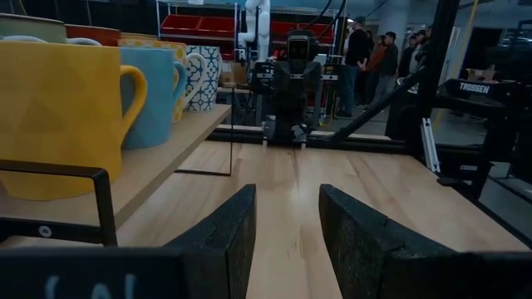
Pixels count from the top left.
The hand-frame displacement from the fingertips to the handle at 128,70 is 12.7cm to the left, 4.4cm up and 13.6cm forward.
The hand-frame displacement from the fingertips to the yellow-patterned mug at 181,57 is 12.3cm to the left, 5.2cm up and 27.1cm forward.
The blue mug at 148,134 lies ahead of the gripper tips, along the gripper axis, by 16.6cm.
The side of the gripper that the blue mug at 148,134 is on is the left.
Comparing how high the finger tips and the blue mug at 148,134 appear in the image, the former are lower.
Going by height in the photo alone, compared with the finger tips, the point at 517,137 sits higher.
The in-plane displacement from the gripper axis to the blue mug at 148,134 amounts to 13.3cm to the left and 2.0cm down.
